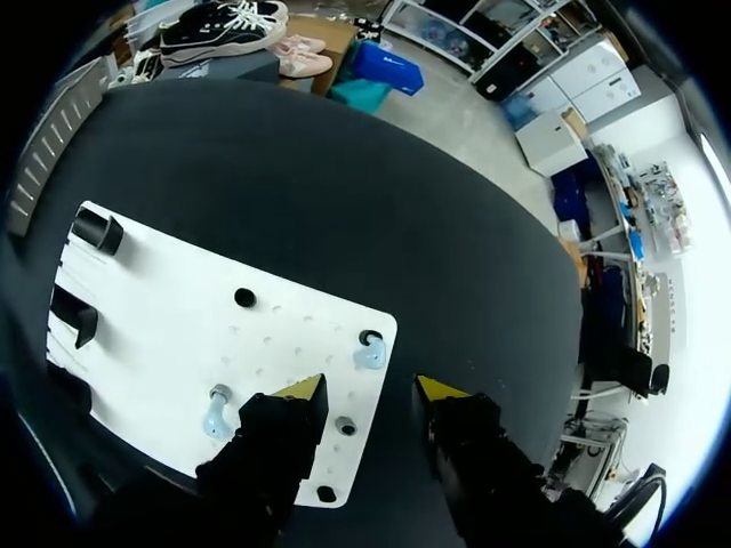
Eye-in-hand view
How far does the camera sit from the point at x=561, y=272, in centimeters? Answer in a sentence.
The estimated depth of the point at x=561, y=272 from the camera is 29.1 cm.
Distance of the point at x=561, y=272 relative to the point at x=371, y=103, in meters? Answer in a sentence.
In the real scene, the point at x=371, y=103 and the point at x=561, y=272 are separated by 1.042 m, point to point.
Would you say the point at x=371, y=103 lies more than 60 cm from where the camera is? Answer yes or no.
Yes.
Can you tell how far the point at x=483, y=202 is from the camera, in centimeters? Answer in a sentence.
Looking through the camera, the point at x=483, y=202 is about 23.5 cm away.
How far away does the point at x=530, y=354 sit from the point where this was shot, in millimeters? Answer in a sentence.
The point at x=530, y=354 lies at roughly 230 mm from the camera.
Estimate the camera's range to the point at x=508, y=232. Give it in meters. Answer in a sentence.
The point at x=508, y=232 has a depth from the camera of 0.245 m.
